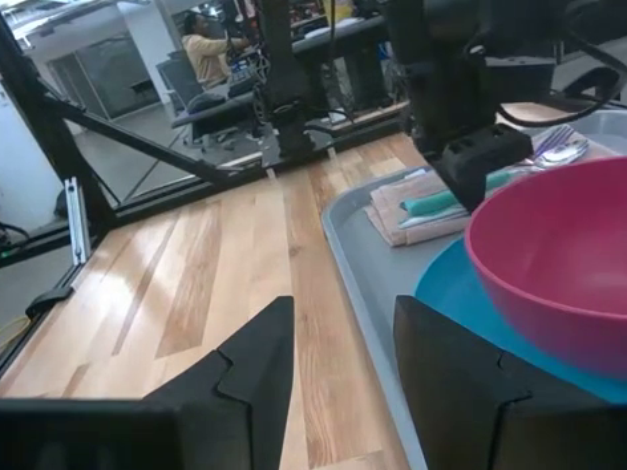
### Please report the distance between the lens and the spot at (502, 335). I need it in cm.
About 25.9 cm from the camera.

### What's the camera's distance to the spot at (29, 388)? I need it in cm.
Its depth is about 40.3 cm.

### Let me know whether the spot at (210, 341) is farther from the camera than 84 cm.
Nope

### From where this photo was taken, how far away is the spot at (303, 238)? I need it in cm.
About 50.5 cm.

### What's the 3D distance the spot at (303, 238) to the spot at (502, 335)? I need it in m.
It's about 0.282 m.

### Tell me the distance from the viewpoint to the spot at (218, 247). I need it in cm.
The spot at (218, 247) sits about 55.5 cm away.

